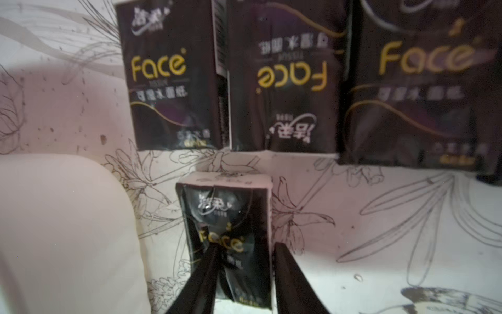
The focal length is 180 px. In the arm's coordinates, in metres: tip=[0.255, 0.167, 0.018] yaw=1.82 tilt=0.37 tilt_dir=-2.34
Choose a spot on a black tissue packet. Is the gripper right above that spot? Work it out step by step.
Black tissue packet: at (225, 212)
Going straight down, the gripper lands at: (248, 254)
Error right in the image ≈ -0.009 m
Error up in the image ≈ 0.027 m
Image right, in the arm's axes = (cos(yaw), sin(yaw)) = (cos(1.82), sin(1.82)) = (-0.247, 0.969)
Image up, in the arm's axes = (-sin(yaw), cos(yaw)) = (-0.969, -0.247)
Move = error right * image right + error up * image up = -0.009 * (-0.247, 0.969) + 0.027 * (-0.969, -0.247) = (-0.024, -0.015) m
Target = tip + move = (0.255, 0.167) + (-0.024, -0.015) = (0.231, 0.152) m
Distance to move = sqrt((-0.024)^2 + (-0.015)^2) = 0.028 m
Lined up (within 0.02 m)? 0.028 >= 0.02, so no
